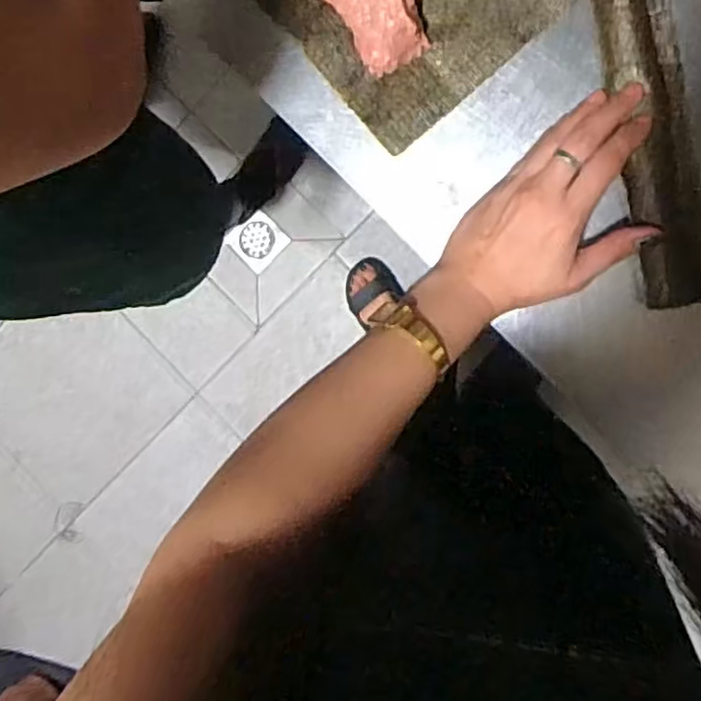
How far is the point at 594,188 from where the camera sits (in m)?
0.403

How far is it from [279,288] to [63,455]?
2.023 ft

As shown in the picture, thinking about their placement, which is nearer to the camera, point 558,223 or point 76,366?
point 558,223

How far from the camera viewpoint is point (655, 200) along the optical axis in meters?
0.419

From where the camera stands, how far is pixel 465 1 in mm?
432

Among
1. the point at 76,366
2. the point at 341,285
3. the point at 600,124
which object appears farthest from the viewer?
the point at 76,366

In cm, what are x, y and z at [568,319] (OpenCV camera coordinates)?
(14.7, -2.4, 46.6)

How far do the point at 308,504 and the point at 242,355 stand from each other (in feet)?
3.579

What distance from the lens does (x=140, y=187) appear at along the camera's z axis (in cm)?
66.6

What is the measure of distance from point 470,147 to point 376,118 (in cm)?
6.8

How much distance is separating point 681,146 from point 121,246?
1.663 ft

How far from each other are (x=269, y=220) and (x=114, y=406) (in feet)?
1.770

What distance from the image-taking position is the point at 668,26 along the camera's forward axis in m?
0.414

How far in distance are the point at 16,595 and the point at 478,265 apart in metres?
1.484

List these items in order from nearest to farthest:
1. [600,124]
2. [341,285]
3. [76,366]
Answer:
[600,124]
[341,285]
[76,366]

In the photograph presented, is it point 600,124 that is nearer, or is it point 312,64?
point 600,124

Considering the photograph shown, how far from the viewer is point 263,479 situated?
347 mm

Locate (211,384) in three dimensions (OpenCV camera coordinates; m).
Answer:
(-0.290, 0.061, 1.450)

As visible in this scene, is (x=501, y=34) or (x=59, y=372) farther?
(x=59, y=372)

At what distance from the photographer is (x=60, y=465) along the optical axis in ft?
5.057

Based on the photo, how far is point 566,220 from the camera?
408mm

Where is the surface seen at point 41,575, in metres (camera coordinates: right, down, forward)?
(-0.662, 0.468, 1.555)

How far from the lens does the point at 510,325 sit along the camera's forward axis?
472mm
